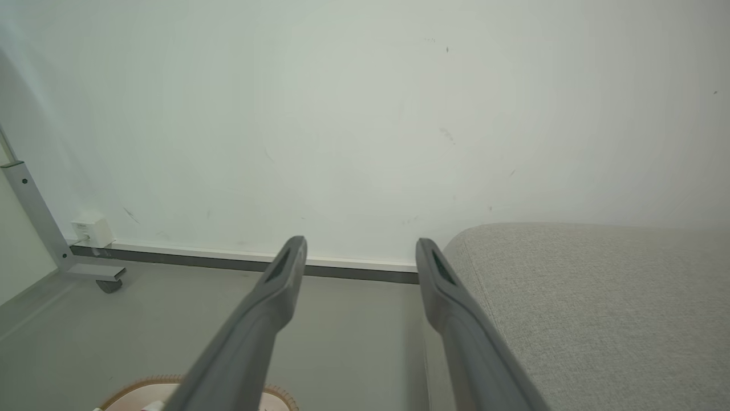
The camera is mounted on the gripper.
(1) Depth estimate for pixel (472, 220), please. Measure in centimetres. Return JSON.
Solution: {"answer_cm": 71.0}
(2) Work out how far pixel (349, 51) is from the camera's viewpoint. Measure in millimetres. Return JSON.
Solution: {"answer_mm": 563}
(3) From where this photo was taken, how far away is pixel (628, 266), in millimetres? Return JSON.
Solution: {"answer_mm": 307}
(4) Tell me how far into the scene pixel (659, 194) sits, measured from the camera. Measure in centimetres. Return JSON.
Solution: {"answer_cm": 61.9}
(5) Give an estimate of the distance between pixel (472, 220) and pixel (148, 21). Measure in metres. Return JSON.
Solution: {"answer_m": 0.868}
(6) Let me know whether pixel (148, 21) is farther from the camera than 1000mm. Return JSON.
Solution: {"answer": false}
